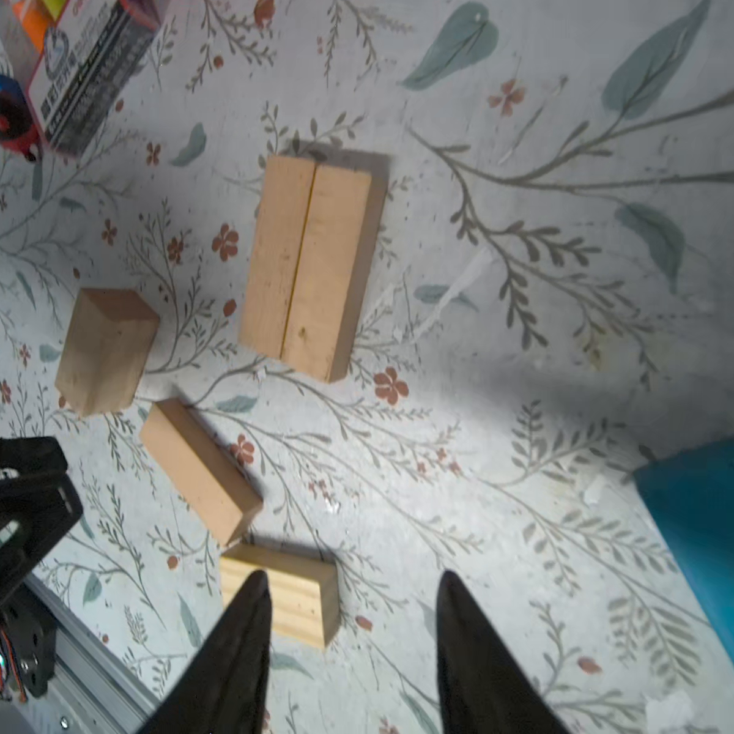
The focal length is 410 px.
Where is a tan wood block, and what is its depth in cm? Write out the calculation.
Position in the image: (115, 319)
Opposite edges: (86, 415), (124, 290)
Size in the image = √((124 − 86)² + (415 − 290)²) = 131 px
Real size ≈ 6.7 cm
Distance = focal length × real size / size in the image = 410 × 6.7 / 131 = 21.0 cm
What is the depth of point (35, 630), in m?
0.316
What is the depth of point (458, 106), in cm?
14.3
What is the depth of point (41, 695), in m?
0.331
